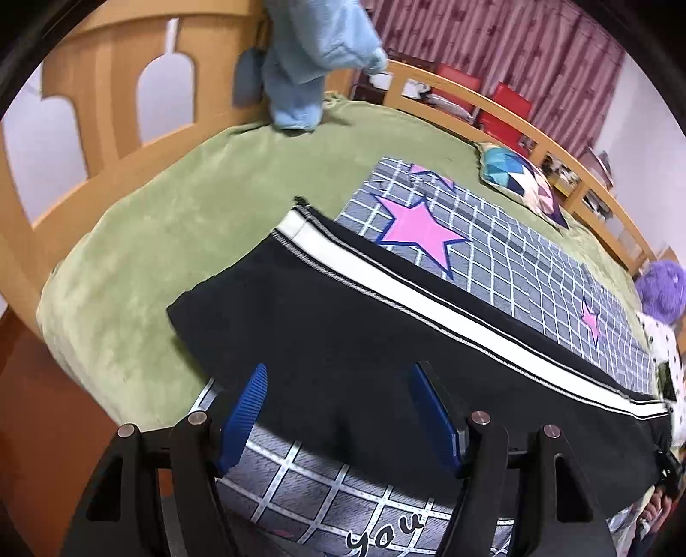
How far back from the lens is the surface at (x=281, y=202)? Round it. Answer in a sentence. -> The surface at (x=281, y=202) has a depth from the camera of 14 inches.
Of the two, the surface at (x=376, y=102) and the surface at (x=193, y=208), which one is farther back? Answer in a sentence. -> Comparing the surface at (x=376, y=102) with the surface at (x=193, y=208), the object at greater depth is the surface at (x=376, y=102).
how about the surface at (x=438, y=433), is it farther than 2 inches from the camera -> Yes
